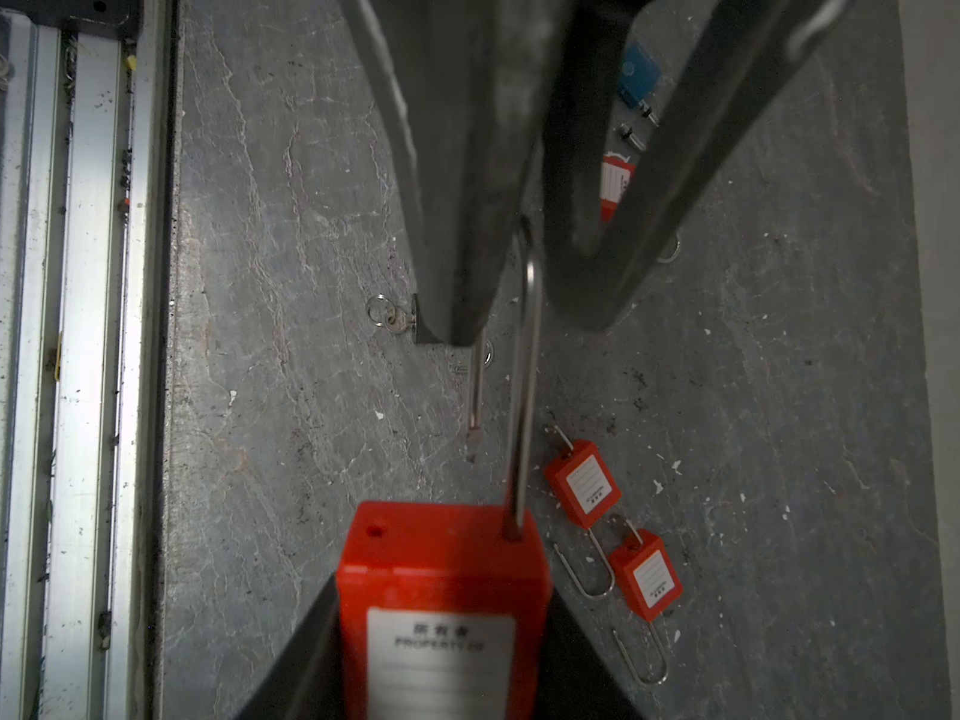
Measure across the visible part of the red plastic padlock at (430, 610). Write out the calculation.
Physical size ≈ 3.8 cm
Endpoints: (340, 610), (546, 610)
Size in pixels = 546 - 340 = 206 px
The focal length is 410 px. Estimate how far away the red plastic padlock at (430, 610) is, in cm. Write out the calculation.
Distance from the camera = focal length * physical size / size in pixels = 410 * 3.8 / 206 = 7.6 cm
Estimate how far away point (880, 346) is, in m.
0.41
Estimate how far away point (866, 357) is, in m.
0.40
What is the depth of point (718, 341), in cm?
35.5
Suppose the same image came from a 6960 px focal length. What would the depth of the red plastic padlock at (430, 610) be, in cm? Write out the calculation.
Distance from the camera = focal length * physical size / size in pixels = 6960 * 3.8 / 206 = 128.4 cm
